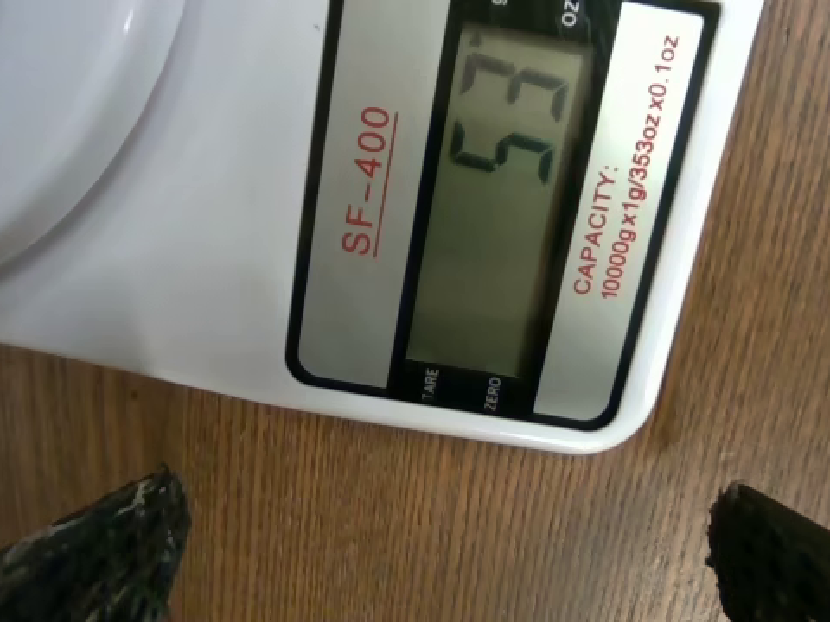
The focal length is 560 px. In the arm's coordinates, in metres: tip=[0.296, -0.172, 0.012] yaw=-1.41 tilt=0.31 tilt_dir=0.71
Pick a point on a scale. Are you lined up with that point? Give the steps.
Scale: at (338, 208)
Where the gripper would land: (472, 456)
Offset right in the image ≈ -0.018 m
Offset up in the image ≈ 0.051 m
Image right, in the arm's axes = (cos(yaw), sin(yaw)) = (cos(-1.41), sin(-1.41)) = (0.160, -0.987)
Image up, in the arm's axes = (-sin(yaw), cos(yaw)) = (0.987, 0.160)
Move = offset right × image right + offset up × image up = -0.018 × (0.160, -0.987) + 0.051 × (0.987, 0.160) = (0.047, 0.026) m
Target = tip + move = (0.296, -0.172) + (0.047, 0.026) = (0.343, -0.146) m
Distance to move = √(0.047² + 0.026²) = 0.054 m
Lined up (within 0.02 m)? 0.054 ≥ 0.02, so no
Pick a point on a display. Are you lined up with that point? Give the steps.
Display: at (521, 71)
Where the gripper would land: (472, 456)
Offset right in the image ≈ 0.009 m
Offset up in the image ≈ 0.070 m
Image right, in the arm's axes = (cos(yaw), sin(yaw)) = (cos(-1.41), sin(-1.41)) = (0.160, -0.987)
Image up, in the arm's axes = (-sin(yaw), cos(yaw)) = (0.987, 0.160)
Move = offset right × image right + offset up × image up = 0.009 × (0.160, -0.987) + 0.070 × (0.987, 0.160) = (0.071, 0.002) m
Target = tip + move = (0.296, -0.172) + (0.071, 0.002) = (0.367, -0.170) m
Distance to move = √(0.071² + 0.002²) = 0.071 m
Lined up (within 0.02 m)? 0.071 ≥ 0.02, so no
